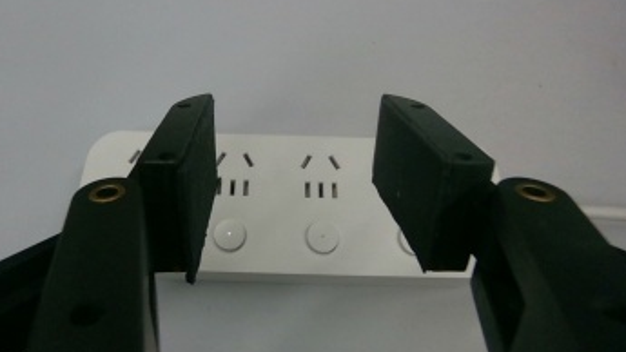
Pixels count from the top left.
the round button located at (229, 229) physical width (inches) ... 0.5
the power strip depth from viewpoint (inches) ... 7.1
